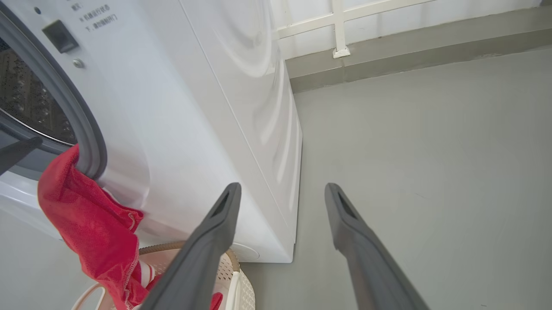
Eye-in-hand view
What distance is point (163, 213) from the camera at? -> 316 mm
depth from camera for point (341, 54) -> 888 mm
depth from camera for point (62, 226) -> 270 mm
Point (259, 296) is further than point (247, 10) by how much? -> 85 mm
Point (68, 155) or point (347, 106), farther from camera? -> point (347, 106)
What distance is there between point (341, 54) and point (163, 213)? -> 892 mm
